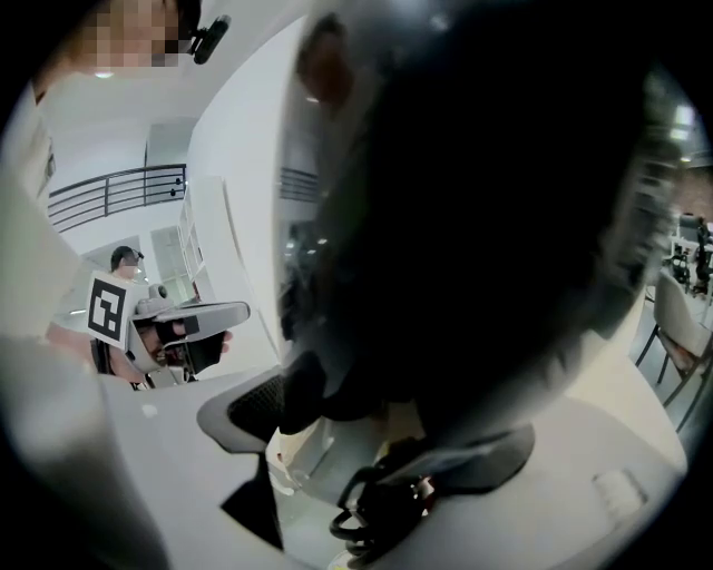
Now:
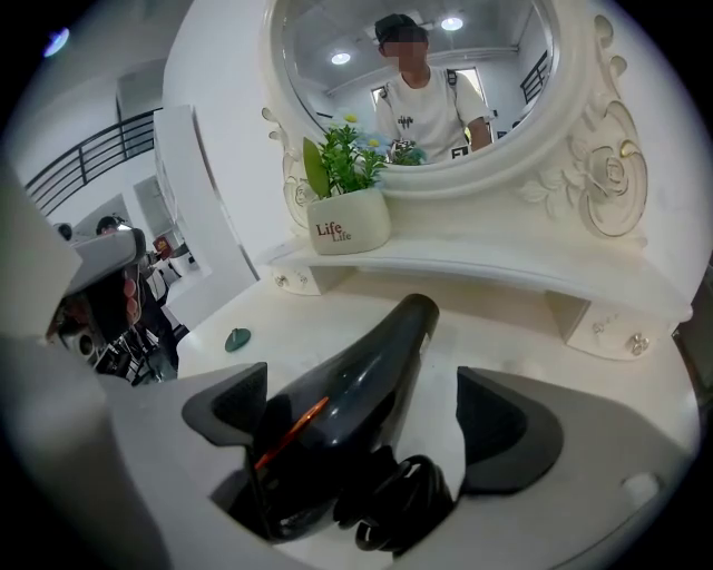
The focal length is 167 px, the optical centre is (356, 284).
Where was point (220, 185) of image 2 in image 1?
[245, 255]
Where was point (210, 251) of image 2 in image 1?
hidden
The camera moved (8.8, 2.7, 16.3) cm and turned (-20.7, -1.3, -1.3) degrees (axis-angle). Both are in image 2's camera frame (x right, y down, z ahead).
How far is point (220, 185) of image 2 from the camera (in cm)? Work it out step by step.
In image 1: (245, 255)
Lens distortion: too large to triangulate
Estimated depth ≈ 81.1 cm
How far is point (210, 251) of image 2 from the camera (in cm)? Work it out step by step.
In image 1: hidden, so can't triangulate
Estimated depth ≈ 88.3 cm
